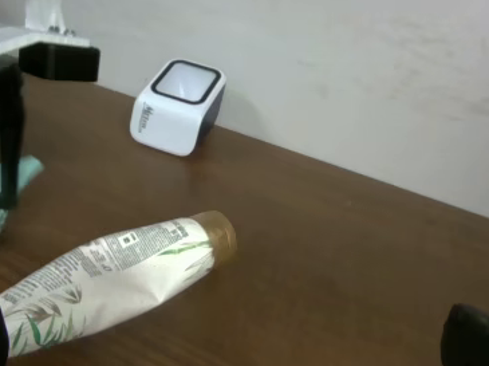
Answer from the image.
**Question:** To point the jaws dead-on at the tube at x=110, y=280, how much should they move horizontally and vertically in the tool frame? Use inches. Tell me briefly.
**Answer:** Shift 2.9 inches to the left and 4.7 inches down.

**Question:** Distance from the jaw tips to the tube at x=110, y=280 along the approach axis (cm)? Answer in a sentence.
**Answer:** Projected onto the approach axis, the distance from the fingertips to the tube at x=110, y=280 comes to 16.1 centimeters.

